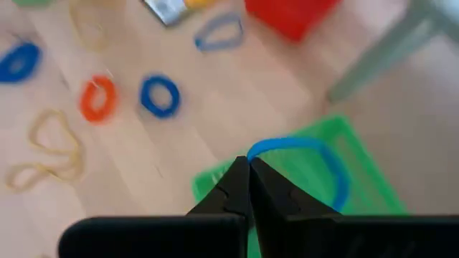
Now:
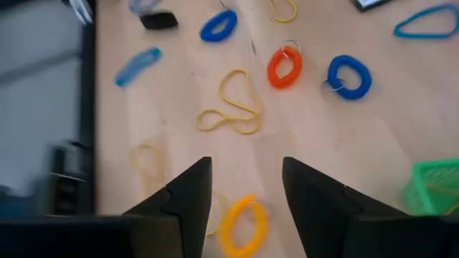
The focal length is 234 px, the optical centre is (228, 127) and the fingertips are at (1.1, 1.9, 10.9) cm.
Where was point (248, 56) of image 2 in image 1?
[60, 92]
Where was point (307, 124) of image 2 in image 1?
[129, 151]
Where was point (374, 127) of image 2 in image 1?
[188, 139]
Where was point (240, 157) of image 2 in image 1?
[65, 206]
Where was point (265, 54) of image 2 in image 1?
[77, 87]
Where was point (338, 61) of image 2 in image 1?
[148, 82]
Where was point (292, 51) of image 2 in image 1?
[102, 80]
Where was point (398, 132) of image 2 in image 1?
[208, 139]
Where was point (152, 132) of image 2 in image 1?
out of view
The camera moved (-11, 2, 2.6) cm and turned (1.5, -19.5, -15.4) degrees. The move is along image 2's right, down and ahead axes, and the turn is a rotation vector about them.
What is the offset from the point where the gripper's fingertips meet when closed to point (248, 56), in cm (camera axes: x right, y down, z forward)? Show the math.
Match in image 1: (60, 92)
Lens distortion: small
Corrected for the turn = (60, 92) rotated by (-1.5, 19.5, 15.4) degrees = (171, 76)
Disparity in x = 171 − 248 = -77 px
Pixels from centre = 171 − 228 = -57 px
Depth = (focal length × move right − pixels from centre × move ahead) ÷ disparity = (234 × (-11) − (-57) × 2.6) ÷ (-77) = (-2574 − (-148.2)) ÷ (-77) = -2425.8 ÷ (-77) = 31.5 cm
Right of the camera = (x − centre x) × depth ÷ focal length = (248 − 228) × 31.5 ÷ 234 = 2.7 cm
Down from the camera = (y − centre y) × depth ÷ focal length = (56 − 127) × 31.5 ÷ 234 = -9.6 cm
From the fingertips = (right, down, depth) − fingertips = (2.7, -9.6, 31.5) − (1.1, 1.9, 10.9) = (1.6, -11.5, 20.6) cm
Would closing now pinch that exact spot? no
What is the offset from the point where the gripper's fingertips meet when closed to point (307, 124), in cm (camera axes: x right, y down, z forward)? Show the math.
Match in image 1: (129, 151)
Lens distortion: small
Corrected for the turn = (129, 151) rotated by (-1.5, 19.5, 15.4) degrees = (210, 140)
Disparity in x = 210 − 307 = -97 px
Pixels from centre = 210 − 228 = -18 px
Depth = (focal length × move right − pixels from centre × move ahead) ÷ disparity = (234 × (-11) − (-18) × 2.6) ÷ (-97) = (-2574 − (-46.8)) ÷ (-97) = -2527.2 ÷ (-97) = 26.1 cm
Right of the camera = (x − centre x) × depth ÷ focal length = (307 − 228) × 26.1 ÷ 234 = 8.8 cm
Down from the camera = (y − centre y) × depth ÷ focal length = (124 − 127) × 26.1 ÷ 234 = -0.3 cm
From the fingertips = (right, down, depth) − fingertips = (8.8, -0.3, 26.1) − (1.1, 1.9, 10.9) = (7.7, -2.2, 15.2) cm
Would closing now pinch that exact spot? no
